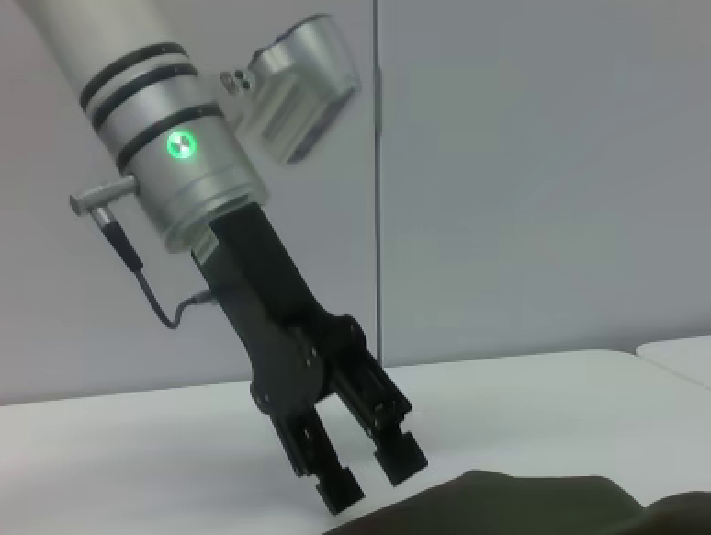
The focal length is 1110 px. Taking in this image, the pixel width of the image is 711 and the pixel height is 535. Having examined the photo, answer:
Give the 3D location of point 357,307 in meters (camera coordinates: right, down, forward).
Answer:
(0.001, 0.031, 0.842)

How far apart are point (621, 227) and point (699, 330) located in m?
0.123

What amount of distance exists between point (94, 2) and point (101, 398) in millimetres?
335

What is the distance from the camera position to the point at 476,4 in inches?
32.51

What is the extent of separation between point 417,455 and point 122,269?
1.023 feet

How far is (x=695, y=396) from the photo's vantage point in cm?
77.0

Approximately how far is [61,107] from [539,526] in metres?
0.423

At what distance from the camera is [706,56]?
2.915ft

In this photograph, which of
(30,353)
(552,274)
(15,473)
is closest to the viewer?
(15,473)

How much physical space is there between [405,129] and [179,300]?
208 mm

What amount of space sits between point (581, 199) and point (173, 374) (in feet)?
1.137

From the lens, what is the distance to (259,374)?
557mm

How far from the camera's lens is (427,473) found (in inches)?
25.05

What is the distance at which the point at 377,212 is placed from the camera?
0.835 metres

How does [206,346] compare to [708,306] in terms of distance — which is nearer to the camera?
[206,346]

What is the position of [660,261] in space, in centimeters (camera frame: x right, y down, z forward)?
(25.3, -0.5, 91.8)

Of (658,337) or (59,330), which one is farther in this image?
(658,337)

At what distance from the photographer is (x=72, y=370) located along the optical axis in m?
0.790

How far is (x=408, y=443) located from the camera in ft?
1.830

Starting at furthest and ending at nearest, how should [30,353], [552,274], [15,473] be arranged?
[552,274]
[30,353]
[15,473]

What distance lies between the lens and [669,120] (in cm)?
89.2

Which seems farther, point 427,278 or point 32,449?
point 427,278

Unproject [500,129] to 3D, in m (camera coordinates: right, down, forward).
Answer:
(0.111, -0.106, 0.852)
